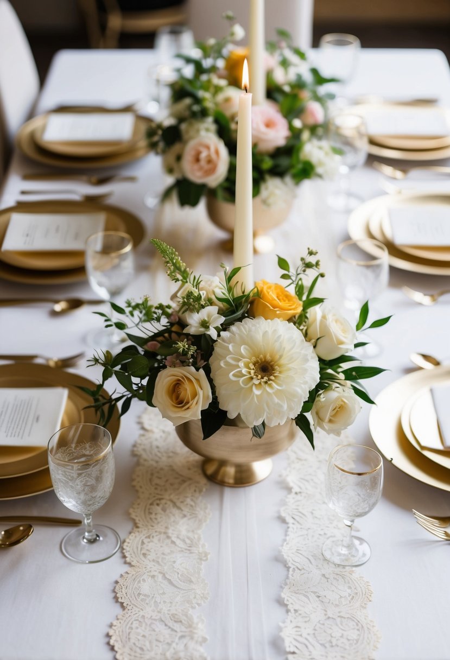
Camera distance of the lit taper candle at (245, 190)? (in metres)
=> 1.4
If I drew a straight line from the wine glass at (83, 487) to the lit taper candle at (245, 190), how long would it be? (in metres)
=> 0.4
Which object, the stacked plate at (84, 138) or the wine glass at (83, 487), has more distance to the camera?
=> stacked plate
